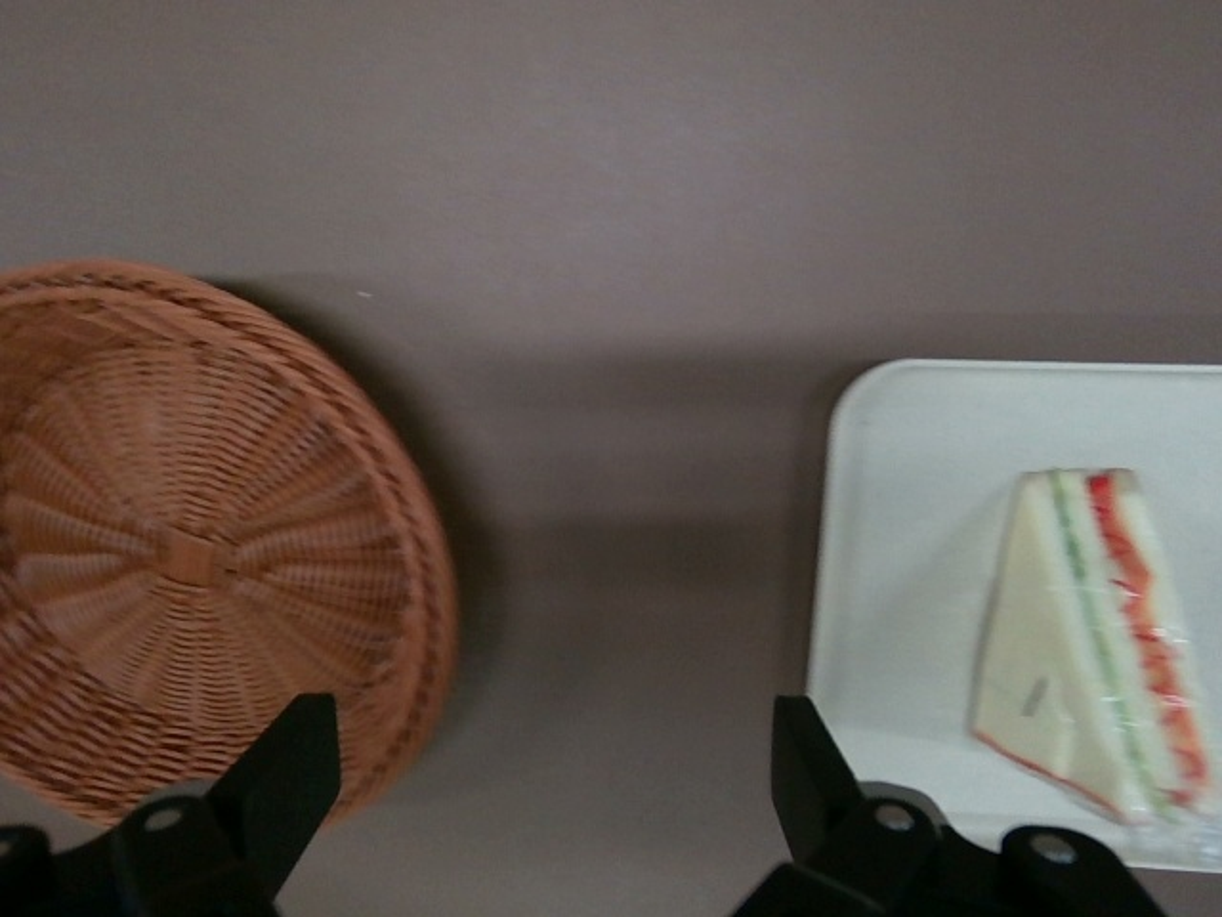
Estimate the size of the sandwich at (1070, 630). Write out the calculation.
Real size ≈ 14.6 cm
Endpoints: (1040, 472), (1105, 815)
Size in pixels = √((1105 − 1040)² + (815 − 472)²) = 349 px
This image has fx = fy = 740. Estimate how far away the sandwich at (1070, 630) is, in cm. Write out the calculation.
Distance = focal length × real size ÷ size in pixels = 740 × 14.6 ÷ 349 = 31.0 cm
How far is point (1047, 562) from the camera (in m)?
0.33
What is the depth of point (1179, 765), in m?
0.28
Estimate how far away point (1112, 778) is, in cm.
28.6
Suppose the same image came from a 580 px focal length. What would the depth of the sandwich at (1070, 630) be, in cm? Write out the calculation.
Distance = focal length × real size ÷ size in pixels = 580 × 14.6 ÷ 349 = 24.3 cm
